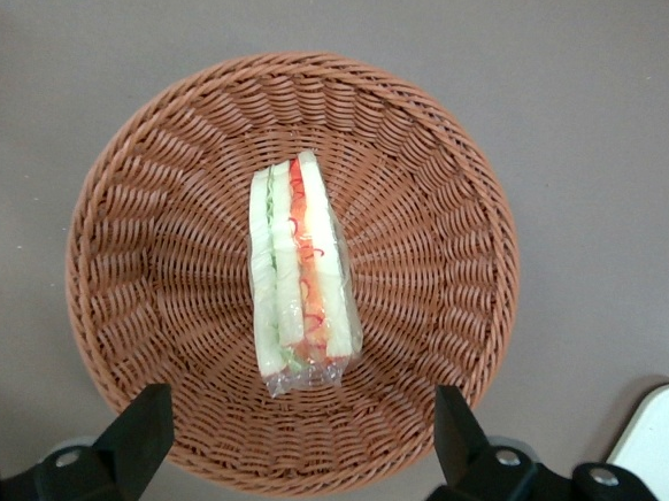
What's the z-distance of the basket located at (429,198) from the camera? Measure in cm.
The basket located at (429,198) is at a depth of 32.6 centimetres.
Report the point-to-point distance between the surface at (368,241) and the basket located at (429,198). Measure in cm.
The surface at (368,241) and the basket located at (429,198) are 5.5 centimetres apart.
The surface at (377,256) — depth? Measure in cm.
Along the camera's viewing axis, the surface at (377,256) is 32.8 centimetres out.
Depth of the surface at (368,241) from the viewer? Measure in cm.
Along the camera's viewing axis, the surface at (368,241) is 32.7 centimetres out.
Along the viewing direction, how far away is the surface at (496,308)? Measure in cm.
The camera depth at the surface at (496,308) is 28.8 centimetres.
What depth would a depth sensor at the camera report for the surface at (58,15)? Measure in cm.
The picture puts the surface at (58,15) at a depth of 31.7 centimetres.
